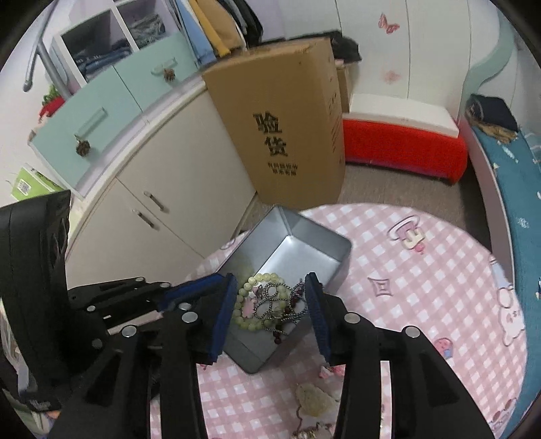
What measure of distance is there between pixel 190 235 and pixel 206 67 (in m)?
0.763

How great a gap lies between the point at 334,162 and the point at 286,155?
216mm

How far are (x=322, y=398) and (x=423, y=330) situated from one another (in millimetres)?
130

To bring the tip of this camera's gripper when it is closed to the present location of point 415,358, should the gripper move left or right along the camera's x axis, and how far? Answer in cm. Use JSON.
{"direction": "right", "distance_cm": 4.7}

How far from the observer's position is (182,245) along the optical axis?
31.25 inches

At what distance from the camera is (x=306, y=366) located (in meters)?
0.180

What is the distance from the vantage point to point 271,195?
1.164 metres

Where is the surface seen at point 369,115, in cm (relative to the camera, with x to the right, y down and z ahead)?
(50.9, -58.0, 89.7)

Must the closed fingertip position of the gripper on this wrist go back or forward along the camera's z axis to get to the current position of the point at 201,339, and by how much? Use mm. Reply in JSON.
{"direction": "back", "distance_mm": 64}

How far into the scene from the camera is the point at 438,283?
17.9cm

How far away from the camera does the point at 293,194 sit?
1083 mm

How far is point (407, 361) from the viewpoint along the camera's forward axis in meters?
0.048

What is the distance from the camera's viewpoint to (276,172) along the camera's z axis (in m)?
0.978

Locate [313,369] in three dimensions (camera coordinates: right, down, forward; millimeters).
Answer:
(43, 149, 177)

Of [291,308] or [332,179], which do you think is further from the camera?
[332,179]

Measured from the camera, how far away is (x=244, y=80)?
585 millimetres

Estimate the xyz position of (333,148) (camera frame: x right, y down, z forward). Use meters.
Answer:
(0.258, -0.325, 0.806)

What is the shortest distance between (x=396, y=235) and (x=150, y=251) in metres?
0.729

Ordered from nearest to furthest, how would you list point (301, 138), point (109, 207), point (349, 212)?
point (349, 212), point (109, 207), point (301, 138)

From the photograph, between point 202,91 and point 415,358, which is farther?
point 202,91

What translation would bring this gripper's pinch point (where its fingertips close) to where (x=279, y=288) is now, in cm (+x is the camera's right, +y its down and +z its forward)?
(0.7, 3.5, 10.3)

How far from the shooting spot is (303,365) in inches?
7.14

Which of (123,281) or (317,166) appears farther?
(317,166)

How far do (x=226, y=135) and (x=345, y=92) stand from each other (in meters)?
0.626

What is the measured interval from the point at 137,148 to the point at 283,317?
0.639 m

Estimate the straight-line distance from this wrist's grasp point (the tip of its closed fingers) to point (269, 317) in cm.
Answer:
10.9

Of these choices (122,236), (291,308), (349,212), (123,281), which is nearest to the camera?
(123,281)
